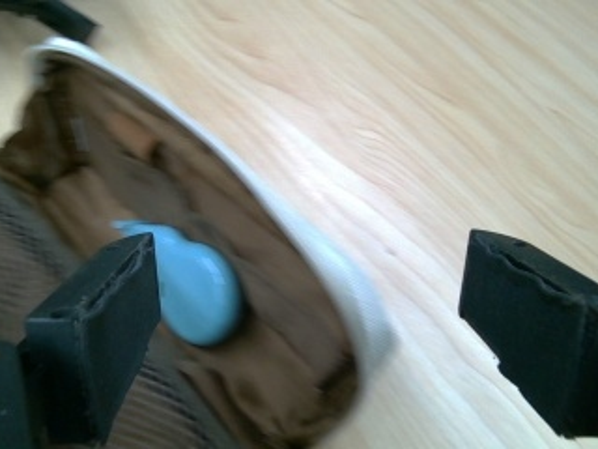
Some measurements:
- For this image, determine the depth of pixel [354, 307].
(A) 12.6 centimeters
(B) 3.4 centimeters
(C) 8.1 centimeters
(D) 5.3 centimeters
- (A) 12.6 centimeters
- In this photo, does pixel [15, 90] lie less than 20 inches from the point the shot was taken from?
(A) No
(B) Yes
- (B) Yes
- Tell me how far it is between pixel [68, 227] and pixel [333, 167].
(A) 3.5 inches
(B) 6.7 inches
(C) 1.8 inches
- (B) 6.7 inches
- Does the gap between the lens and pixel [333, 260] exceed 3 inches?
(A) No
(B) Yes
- (B) Yes
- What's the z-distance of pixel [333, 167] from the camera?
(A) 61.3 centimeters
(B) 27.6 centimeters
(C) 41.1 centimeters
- (B) 27.6 centimeters
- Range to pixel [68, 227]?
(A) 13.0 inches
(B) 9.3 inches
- (B) 9.3 inches
